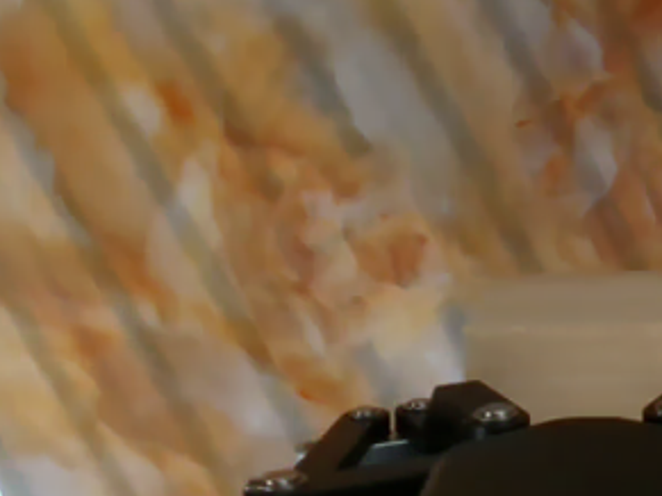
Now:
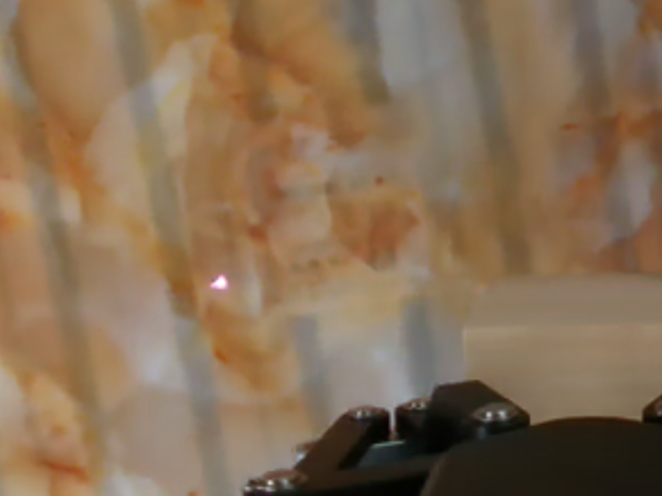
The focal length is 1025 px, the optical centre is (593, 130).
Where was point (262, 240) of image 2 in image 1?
[307, 293]
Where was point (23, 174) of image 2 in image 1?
[103, 298]
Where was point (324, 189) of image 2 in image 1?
[342, 237]
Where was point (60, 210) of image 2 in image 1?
[141, 318]
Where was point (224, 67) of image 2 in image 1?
[229, 164]
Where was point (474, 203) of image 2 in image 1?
[466, 210]
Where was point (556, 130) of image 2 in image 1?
[513, 129]
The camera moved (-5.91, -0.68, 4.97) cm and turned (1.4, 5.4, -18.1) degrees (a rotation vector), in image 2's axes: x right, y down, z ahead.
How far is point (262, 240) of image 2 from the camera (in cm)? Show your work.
Match in image 1: (307, 293)
Lens distortion: small
With the camera's turn undone = (307, 293) rotated by (-1.4, -5.4, 18.1) degrees = (158, 208)
Shift in x = 158 - 262 = -104 px
Pixels from centre = 158 - 593 = -435 px
Depth = (focal length * move right - pixels from centre * move ahead) / shift = (1025 * (-5.91) - (-435) * 4.97) / (-104) = (-6057.75 - (-2161.95)) / (-104) = -3895.8 / (-104) = 37.5 cm
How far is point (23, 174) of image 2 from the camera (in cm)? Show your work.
Match in image 1: (103, 298)
Lens distortion: small
With the camera's turn undone = (103, 298) rotated by (-1.4, -5.4, 18.1) degrees = (-56, 148)
Shift in x = -56 - 23 = -79 px
Pixels from centre = -56 - 593 = -649 px
Depth = (focal length * move right - pixels from centre * move ahead) / shift = (1025 * (-5.91) - (-649) * 4.97) / (-79) = (-6057.75 - (-3225.53)) / (-79) = -2832.22 / (-79) = 35.9 cm
